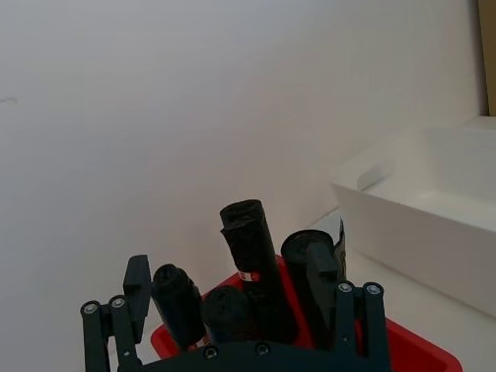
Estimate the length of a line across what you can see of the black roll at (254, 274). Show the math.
Real size ≈ 4.0 cm
Opposite edges: (241, 279), (277, 268)
Apparent size = √((277 − 241)² + (279 − 268)²) = 38 px
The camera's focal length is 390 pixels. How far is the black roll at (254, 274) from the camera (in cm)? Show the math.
Depth = focal length × real size ÷ apparent size = 390 × 4.0 ÷ 38 = 41.1 cm
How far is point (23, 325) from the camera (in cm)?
45.1
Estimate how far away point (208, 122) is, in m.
0.535
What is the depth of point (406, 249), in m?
0.445
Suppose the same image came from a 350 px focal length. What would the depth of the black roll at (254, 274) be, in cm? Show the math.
Depth = focal length × real size ÷ apparent size = 350 × 4.0 ÷ 38 = 36.8 cm
